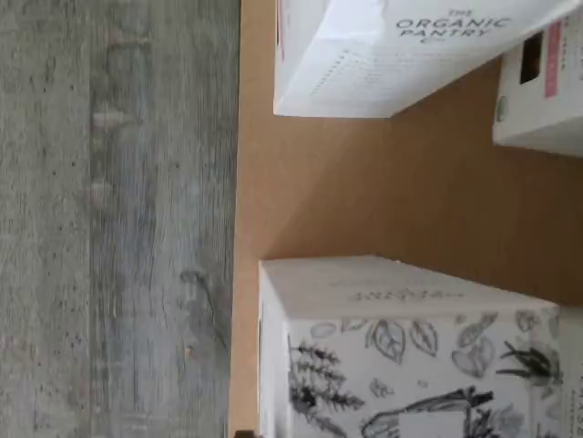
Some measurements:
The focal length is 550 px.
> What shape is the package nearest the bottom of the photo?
It is box-shaped, with flat sides and straight edges.
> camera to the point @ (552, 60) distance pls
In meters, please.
About 0.254 m from the camera.
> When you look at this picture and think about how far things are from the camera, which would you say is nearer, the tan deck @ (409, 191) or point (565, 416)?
Point (565, 416), it seems.
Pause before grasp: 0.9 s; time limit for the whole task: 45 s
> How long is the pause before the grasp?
The pause before the grasp is 0.9 s.
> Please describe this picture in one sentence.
White printed cartons sit on a plain brown surface, with a grey wood-grain surface running along the left side.
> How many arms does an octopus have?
An octopus has eight arms.
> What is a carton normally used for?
A carton is normally used to hold and protect a product while it is stored or sold.
